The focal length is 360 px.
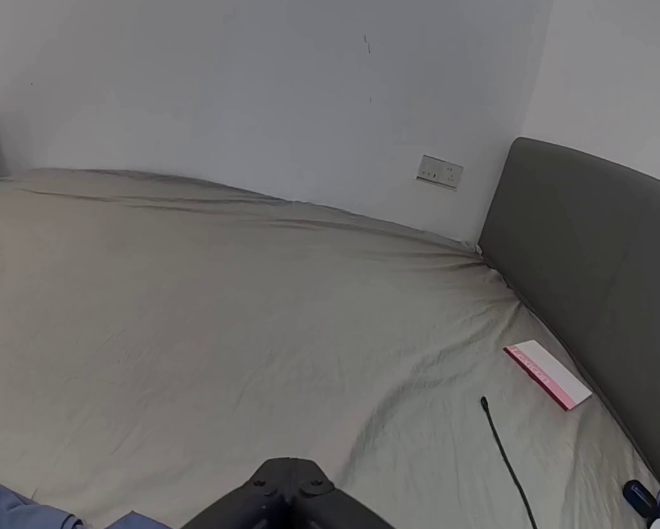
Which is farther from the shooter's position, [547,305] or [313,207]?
[313,207]

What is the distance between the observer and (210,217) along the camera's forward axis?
1.043m

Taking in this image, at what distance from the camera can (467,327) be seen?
80.5 centimetres

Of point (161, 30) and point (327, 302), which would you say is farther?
point (161, 30)

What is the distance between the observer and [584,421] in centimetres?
57.8

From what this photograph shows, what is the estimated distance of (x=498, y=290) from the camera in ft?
3.588

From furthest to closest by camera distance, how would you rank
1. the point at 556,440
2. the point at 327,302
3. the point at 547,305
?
the point at 547,305, the point at 327,302, the point at 556,440

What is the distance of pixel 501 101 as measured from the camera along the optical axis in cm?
125.9

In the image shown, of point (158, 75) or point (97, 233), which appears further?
point (158, 75)

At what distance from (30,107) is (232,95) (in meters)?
0.936

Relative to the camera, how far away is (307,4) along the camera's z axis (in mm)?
1093

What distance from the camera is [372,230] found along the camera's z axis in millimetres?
1269

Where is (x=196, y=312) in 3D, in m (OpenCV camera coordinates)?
(-0.236, 0.083, 0.606)

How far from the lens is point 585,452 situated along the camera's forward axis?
1.632 ft

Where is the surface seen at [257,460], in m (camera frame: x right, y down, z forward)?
(-0.082, 0.229, 0.373)

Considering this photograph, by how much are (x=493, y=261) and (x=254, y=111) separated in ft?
3.435

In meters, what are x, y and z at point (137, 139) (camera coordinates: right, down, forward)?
(-0.742, -0.516, 1.245)

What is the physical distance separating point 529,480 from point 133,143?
157.9 centimetres

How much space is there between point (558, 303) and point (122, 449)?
3.516 feet

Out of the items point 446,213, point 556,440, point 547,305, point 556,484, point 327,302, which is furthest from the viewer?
point 446,213

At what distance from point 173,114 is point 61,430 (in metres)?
1.223

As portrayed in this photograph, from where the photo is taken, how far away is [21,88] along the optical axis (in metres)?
1.070

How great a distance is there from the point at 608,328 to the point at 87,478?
1036 mm
